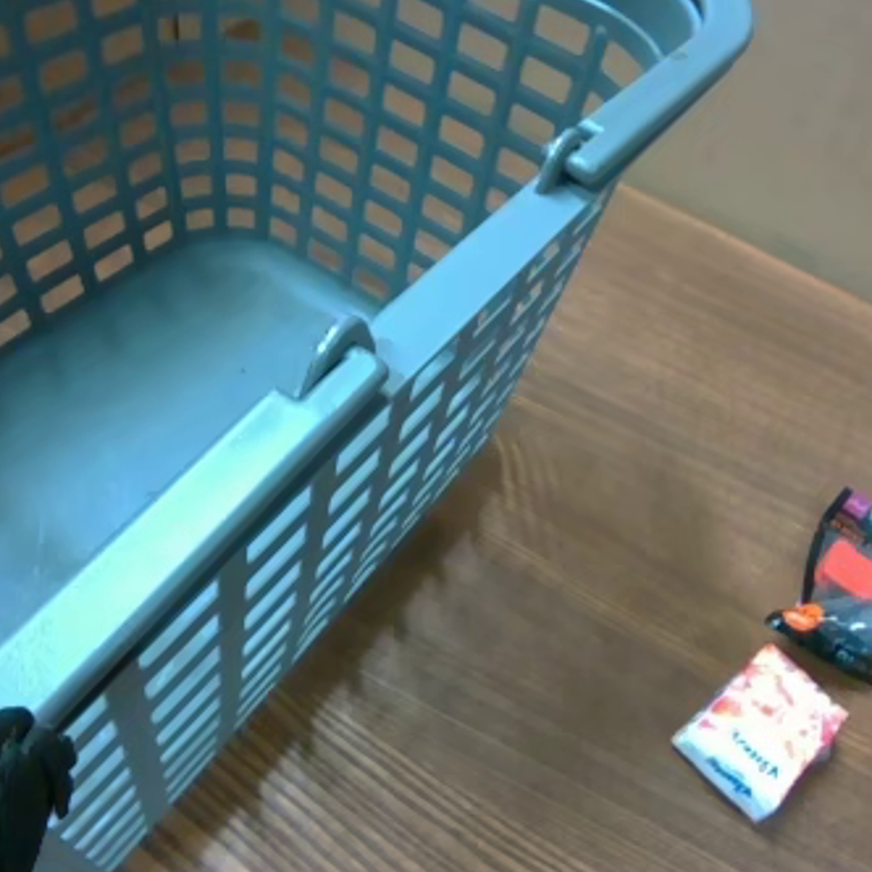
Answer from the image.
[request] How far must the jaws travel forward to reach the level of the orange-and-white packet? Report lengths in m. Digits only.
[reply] 0.239
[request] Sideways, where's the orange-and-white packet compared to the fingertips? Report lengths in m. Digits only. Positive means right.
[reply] +0.139
